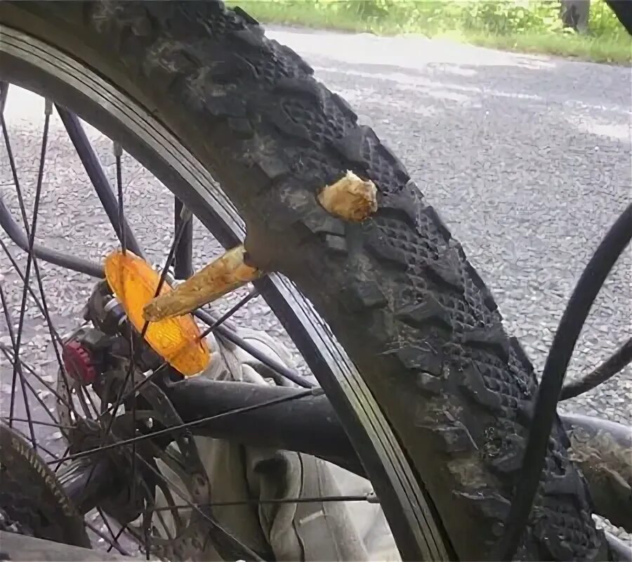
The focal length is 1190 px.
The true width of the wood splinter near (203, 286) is 15 mm.
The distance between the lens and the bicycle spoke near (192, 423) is 667 mm.
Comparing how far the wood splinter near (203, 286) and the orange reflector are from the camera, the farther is the orange reflector.
